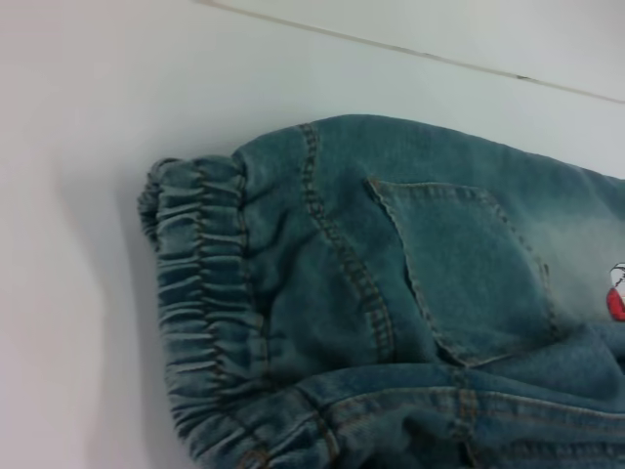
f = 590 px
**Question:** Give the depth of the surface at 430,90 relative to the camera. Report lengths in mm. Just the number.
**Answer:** 427

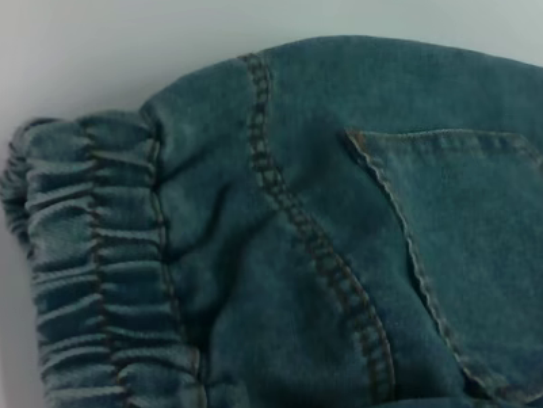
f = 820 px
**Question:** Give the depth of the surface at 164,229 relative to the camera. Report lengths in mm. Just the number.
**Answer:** 249

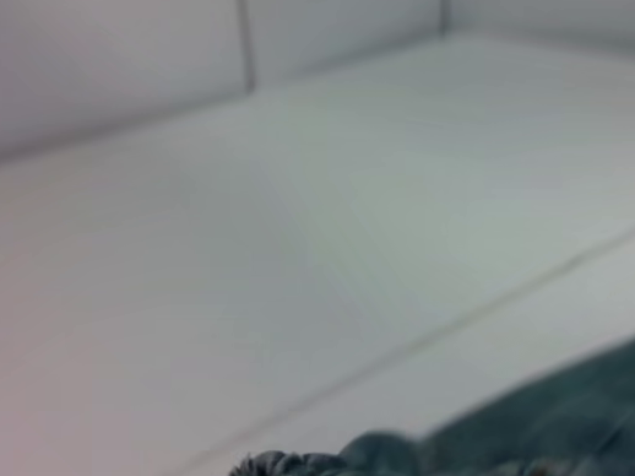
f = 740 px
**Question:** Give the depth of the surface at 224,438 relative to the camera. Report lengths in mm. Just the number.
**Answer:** 398

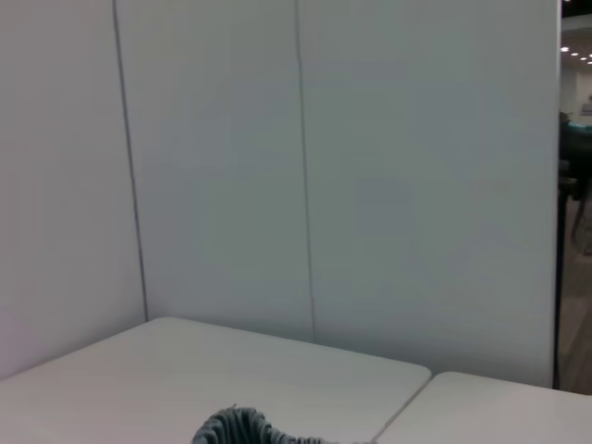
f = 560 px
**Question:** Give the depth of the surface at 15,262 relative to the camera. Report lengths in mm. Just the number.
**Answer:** 912

